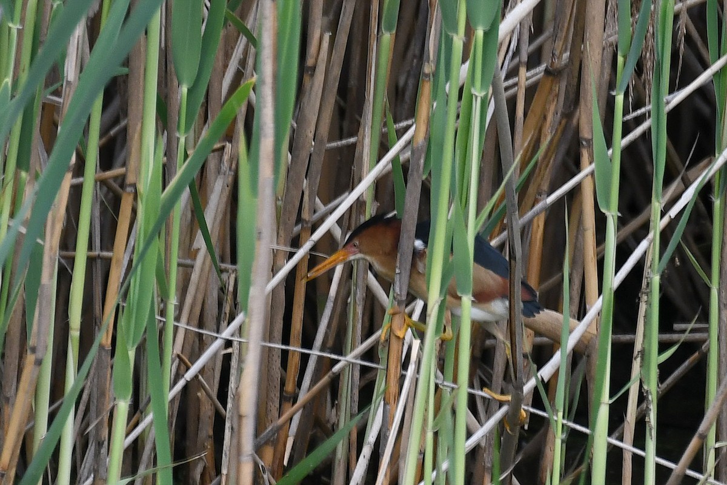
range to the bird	97.9 centimeters
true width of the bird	8.6 centimeters
